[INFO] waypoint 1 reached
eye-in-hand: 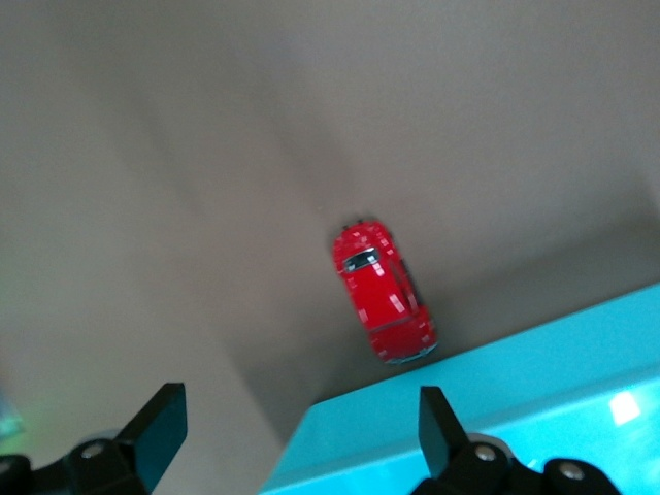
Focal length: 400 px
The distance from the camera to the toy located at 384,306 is 247 mm.
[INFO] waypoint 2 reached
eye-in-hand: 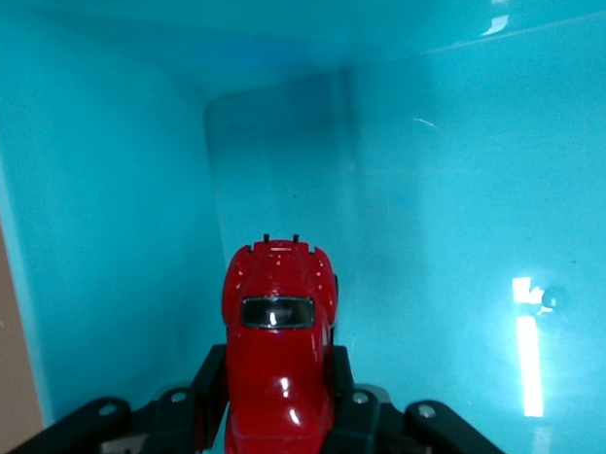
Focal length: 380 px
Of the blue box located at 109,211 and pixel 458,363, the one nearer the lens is the blue box located at 109,211.
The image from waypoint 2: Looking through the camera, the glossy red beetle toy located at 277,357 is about 125 mm away.
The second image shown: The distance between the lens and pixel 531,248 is 169 mm.
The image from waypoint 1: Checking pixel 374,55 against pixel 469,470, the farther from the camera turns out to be pixel 374,55.
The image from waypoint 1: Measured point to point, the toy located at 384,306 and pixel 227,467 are 196 mm apart.
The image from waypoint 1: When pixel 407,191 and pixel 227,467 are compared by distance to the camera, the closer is pixel 407,191.
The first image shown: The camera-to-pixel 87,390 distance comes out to 323 mm.
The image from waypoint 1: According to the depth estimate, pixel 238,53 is 248 mm from the camera.
